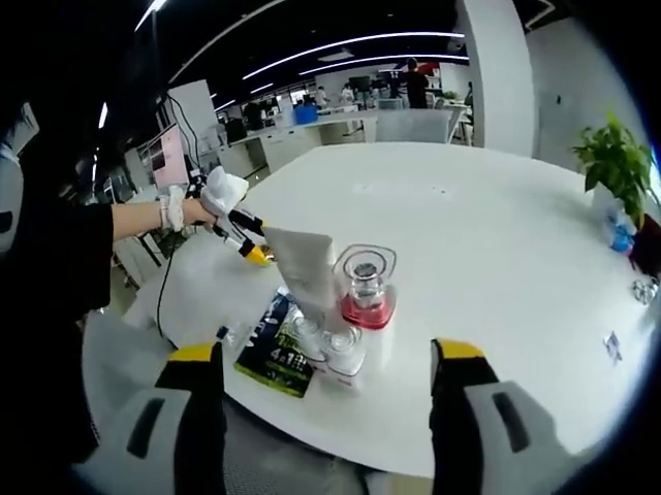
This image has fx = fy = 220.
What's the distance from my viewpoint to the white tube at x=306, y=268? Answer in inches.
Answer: 6.0
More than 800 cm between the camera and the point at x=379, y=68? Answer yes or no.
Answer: No.
